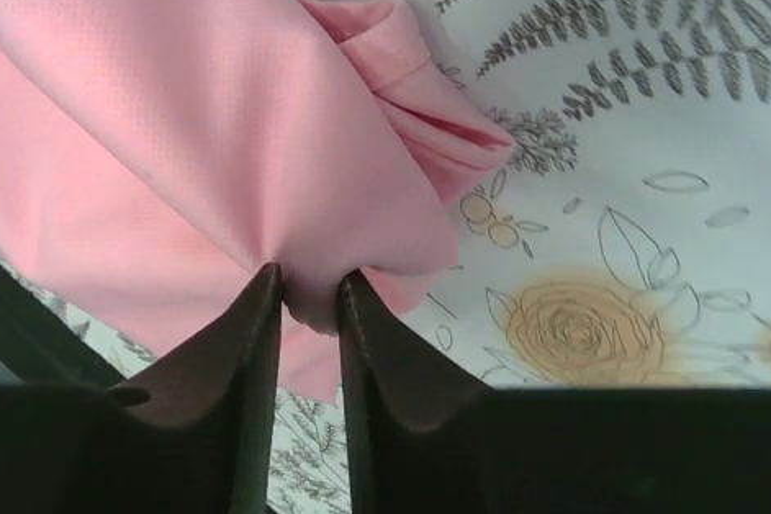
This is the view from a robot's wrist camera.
The depth of the pink cloth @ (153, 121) is 6 inches.
